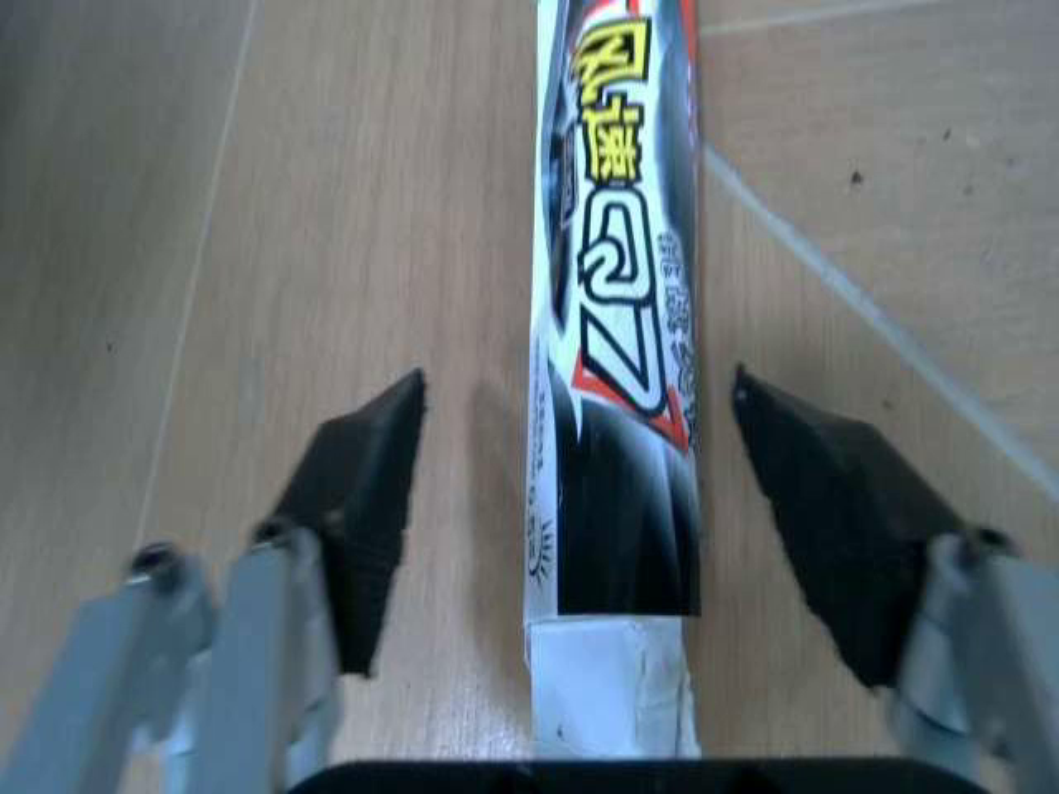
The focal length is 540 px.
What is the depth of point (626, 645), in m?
0.109
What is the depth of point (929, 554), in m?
0.078
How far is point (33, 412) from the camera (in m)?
0.191
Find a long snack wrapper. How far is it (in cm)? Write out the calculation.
Location: (613, 495)
Opposite edges: (530, 378), (694, 378)
Apparent span = 694 - 530 = 164 px
Real span ~ 3.8 cm
Distance = focal length * real span / apparent span = 540 * 3.8 / 164 = 12.5 cm
